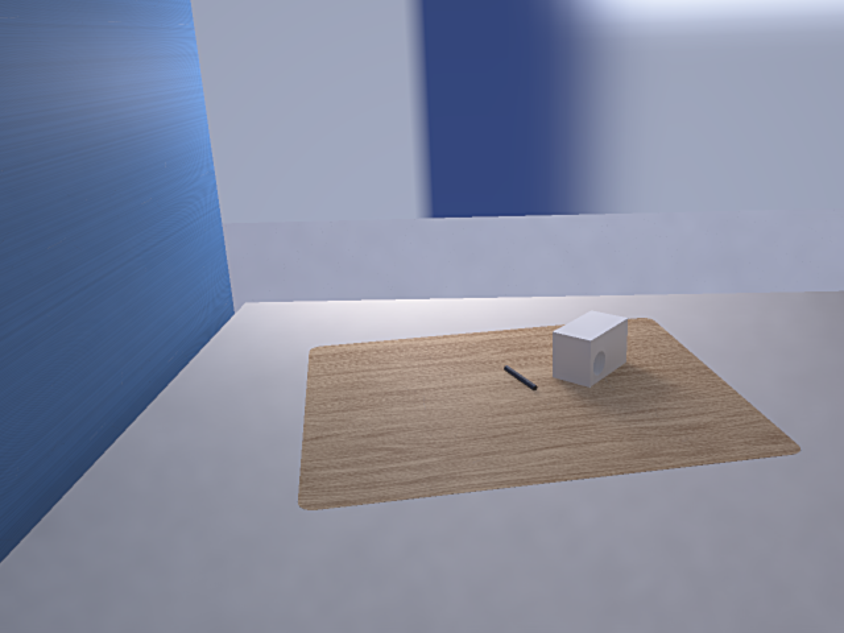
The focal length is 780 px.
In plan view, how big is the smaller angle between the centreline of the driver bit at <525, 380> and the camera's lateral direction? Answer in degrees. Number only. 66
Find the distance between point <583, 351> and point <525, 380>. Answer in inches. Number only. 3.4
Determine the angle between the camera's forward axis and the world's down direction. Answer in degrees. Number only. 70
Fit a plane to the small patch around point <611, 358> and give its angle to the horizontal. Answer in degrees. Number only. 89
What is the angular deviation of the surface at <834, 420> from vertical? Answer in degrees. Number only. 90
